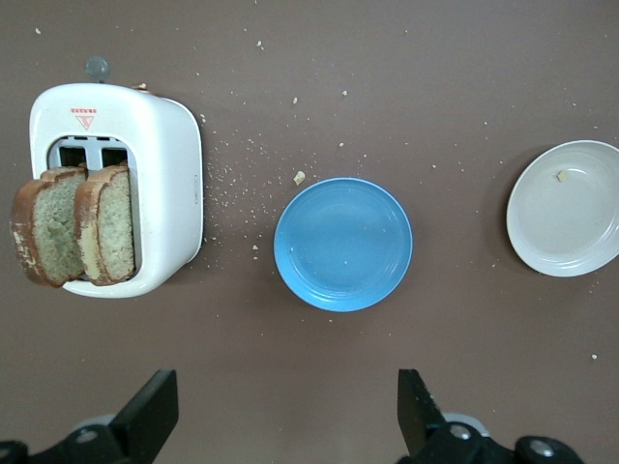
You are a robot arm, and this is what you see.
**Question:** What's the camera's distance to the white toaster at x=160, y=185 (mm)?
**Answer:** I'd say 384 millimetres.

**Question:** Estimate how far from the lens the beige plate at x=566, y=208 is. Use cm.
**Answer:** Roughly 54.4 centimetres.

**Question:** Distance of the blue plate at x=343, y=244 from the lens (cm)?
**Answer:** The blue plate at x=343, y=244 sits about 55.6 centimetres away.

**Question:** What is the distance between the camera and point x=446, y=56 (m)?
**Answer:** Estimated at 0.505 metres.

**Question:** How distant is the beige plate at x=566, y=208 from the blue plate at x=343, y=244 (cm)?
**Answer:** Roughly 33.0 centimetres in a straight line.

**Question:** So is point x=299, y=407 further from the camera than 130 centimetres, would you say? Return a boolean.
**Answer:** False

